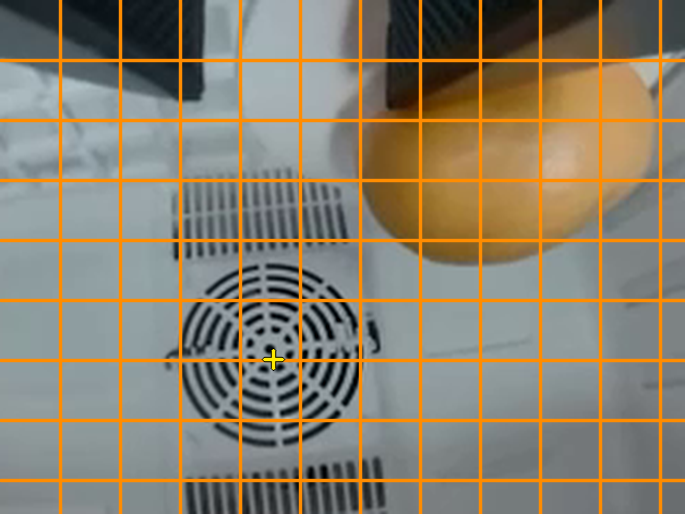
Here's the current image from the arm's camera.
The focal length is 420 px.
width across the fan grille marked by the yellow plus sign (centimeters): 8
